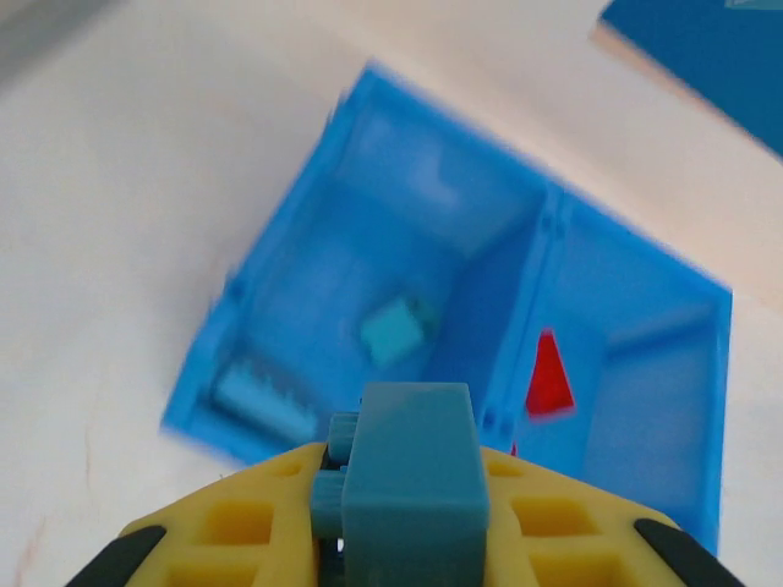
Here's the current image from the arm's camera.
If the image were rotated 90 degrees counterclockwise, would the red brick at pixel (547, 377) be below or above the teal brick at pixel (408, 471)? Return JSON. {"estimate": "above"}
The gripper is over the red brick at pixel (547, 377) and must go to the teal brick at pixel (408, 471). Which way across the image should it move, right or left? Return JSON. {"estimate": "left"}
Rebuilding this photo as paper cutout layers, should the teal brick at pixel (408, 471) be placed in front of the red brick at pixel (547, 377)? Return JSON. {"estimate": "yes"}
